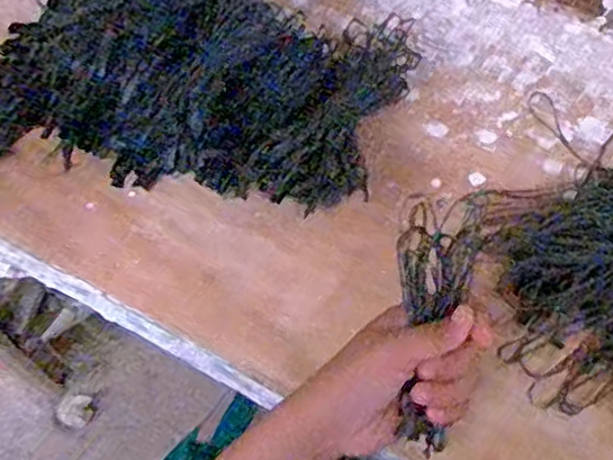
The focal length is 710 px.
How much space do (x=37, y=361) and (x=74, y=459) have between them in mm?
173

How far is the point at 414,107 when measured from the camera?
551mm

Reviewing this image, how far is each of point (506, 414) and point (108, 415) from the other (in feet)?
3.109

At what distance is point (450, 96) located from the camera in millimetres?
557

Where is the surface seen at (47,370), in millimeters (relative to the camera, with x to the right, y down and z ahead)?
(-431, 234, 1253)

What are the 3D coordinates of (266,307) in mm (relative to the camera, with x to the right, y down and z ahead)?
(-26, 51, 486)

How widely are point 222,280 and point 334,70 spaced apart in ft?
0.566

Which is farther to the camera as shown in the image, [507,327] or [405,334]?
[507,327]

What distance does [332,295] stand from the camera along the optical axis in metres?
0.481

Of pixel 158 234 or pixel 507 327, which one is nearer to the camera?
pixel 507 327

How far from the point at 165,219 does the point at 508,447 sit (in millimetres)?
272

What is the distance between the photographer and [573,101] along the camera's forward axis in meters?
0.553

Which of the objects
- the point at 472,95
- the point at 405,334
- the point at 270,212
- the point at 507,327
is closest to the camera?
the point at 405,334

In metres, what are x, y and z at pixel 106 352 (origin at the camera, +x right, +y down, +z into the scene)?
(-0.340, 0.208, 1.271)

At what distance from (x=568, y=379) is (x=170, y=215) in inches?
11.31

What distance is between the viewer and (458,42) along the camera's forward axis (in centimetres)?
58.3

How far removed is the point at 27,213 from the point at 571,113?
1.359 ft

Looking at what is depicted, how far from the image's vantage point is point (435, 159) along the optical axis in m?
0.535

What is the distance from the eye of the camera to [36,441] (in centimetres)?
121.5

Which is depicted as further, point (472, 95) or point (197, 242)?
point (472, 95)

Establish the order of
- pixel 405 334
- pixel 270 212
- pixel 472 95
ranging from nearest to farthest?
pixel 405 334, pixel 270 212, pixel 472 95

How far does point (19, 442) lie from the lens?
121.6cm

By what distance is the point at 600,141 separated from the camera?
1.748 ft
